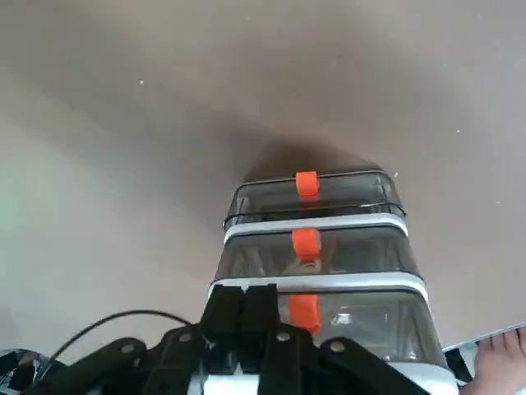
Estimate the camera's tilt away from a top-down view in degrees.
40

